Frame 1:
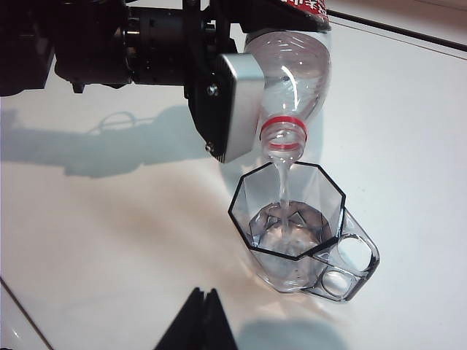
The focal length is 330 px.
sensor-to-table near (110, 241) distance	350 millimeters.
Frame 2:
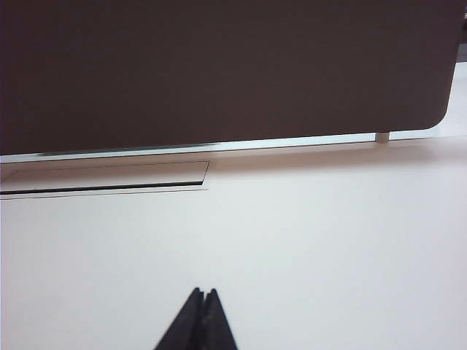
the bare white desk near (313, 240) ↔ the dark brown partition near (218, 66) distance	329 millimeters.
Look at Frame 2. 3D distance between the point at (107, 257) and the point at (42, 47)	386 millimeters.
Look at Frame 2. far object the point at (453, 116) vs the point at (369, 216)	The point at (453, 116).
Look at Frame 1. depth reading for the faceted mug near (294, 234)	320 millimeters.
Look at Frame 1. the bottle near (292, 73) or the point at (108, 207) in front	The bottle near (292, 73).
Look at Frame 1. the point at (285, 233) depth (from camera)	322 millimeters.
